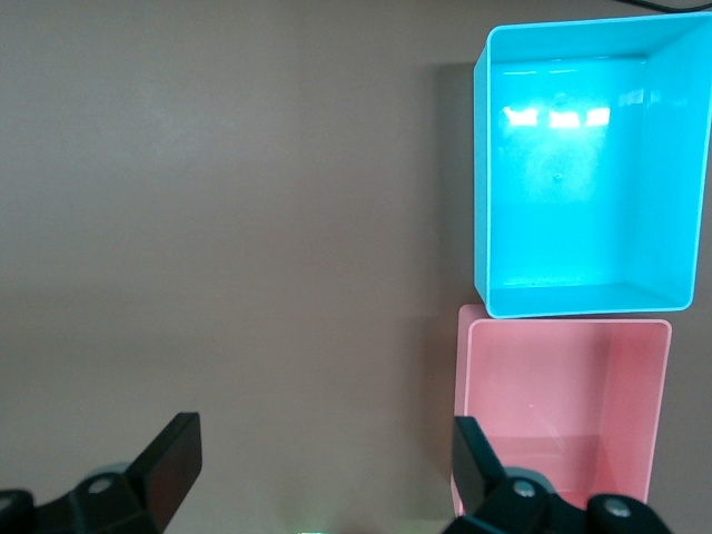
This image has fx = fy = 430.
Q1. Is the blue bin at (481, 167) to your left, gripper-wise?
A1. no

Q2. How far does the blue bin at (481, 167) lie from the point of view of this shot (millimetres)? Just the number.
A2. 524

